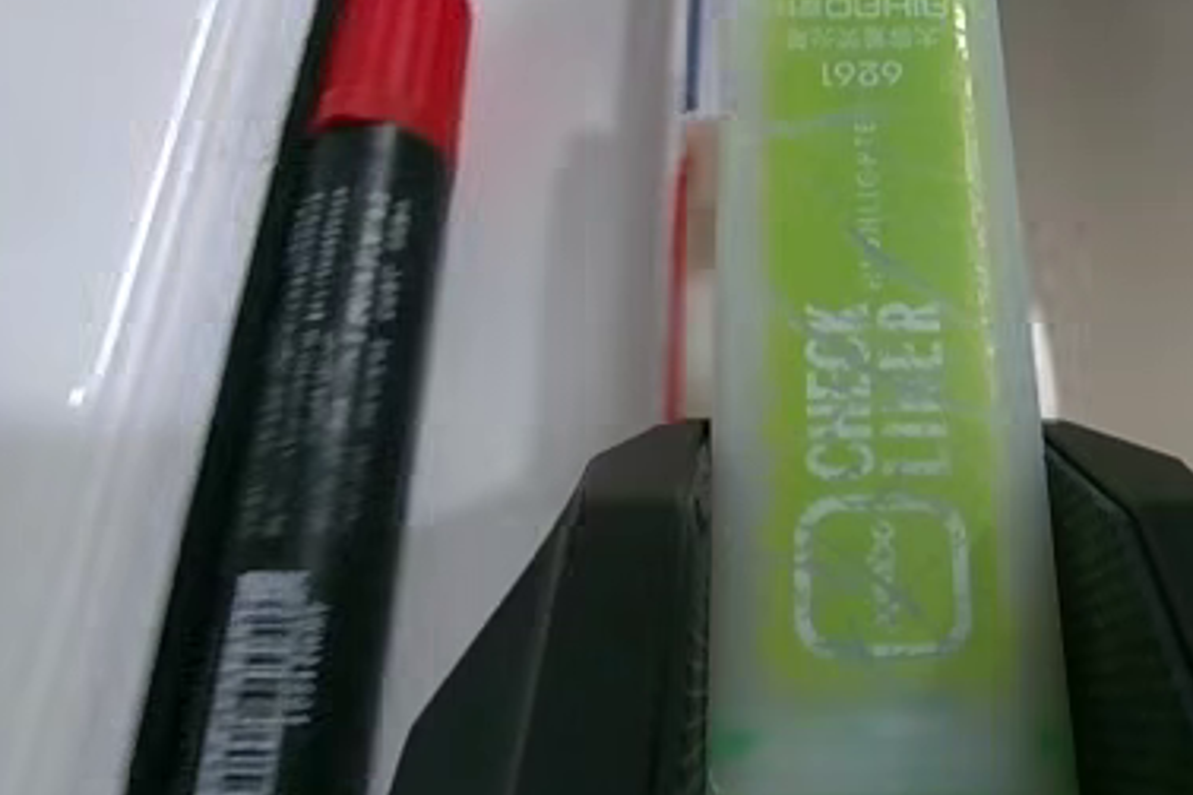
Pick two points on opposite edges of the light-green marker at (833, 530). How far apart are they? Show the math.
True span ≈ 2.3 cm
Endpoints: (713, 530), (1049, 530)
Span in the image = 1049 − 713 = 336 px
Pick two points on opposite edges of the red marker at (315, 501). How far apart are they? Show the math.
True span ≈ 1.6 cm
Endpoints: (239, 485), (403, 520)
Span in the image = √((403 − 239)² + (520 − 485)²) = 168 px
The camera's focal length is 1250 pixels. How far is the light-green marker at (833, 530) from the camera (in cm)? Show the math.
Distance = focal length × true span ÷ span in the image = 1250 × 2.3 ÷ 336 = 8.6 cm
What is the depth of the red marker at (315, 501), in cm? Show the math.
Distance = focal length × true span ÷ span in the image = 1250 × 1.6 ÷ 168 = 11.9 cm
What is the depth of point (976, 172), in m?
0.102
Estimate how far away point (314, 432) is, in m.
0.124
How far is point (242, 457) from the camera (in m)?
0.124
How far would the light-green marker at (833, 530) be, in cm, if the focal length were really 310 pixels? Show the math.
Distance = focal length × true span ÷ span in the image = 310 × 2.3 ÷ 336 = 2.1 cm
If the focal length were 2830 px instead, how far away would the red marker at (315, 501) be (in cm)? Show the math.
Distance = focal length × true span ÷ span in the image = 2830 × 1.6 ÷ 168 = 27.0 cm
